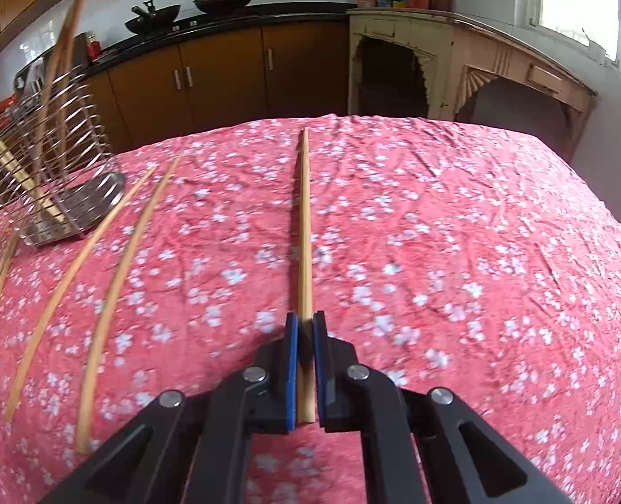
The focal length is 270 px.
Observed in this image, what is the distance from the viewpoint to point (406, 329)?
12.3cm

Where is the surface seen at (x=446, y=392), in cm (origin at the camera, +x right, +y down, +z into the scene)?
(4.0, 4.1, 6.4)

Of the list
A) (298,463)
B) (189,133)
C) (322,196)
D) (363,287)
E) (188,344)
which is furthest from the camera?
(189,133)

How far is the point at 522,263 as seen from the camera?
14.9cm

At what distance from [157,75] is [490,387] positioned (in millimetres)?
1373

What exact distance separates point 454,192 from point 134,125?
1.382 metres

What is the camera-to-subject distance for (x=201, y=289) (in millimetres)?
139

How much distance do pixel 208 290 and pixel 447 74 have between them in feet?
2.010

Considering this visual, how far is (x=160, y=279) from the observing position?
142 millimetres

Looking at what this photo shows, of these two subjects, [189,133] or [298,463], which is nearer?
[298,463]

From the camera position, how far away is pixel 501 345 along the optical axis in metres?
0.113

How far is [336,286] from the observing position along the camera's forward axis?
140mm

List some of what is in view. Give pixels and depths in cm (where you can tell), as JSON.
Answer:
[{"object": "rack", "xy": [46, 162]}, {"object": "cloth", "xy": [461, 254], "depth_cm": 15.4}]

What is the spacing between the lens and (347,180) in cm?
20.3

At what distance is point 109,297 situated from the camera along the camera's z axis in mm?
130

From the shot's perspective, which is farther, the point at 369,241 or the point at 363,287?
the point at 369,241

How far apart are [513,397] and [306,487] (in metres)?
0.107

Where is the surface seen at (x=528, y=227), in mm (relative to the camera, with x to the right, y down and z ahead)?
(184, -21, 174)
